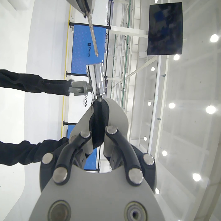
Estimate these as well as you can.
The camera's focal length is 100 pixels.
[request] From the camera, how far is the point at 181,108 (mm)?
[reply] 3717 mm from the camera.
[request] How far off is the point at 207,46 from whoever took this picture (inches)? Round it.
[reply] That's 120 in.
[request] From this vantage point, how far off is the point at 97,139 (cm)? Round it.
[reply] Estimated at 10 cm.
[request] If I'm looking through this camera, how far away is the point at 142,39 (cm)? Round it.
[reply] Approximately 412 cm.
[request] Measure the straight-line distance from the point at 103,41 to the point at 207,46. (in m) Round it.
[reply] Just about 3.30 m.
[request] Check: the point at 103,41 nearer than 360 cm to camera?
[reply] yes
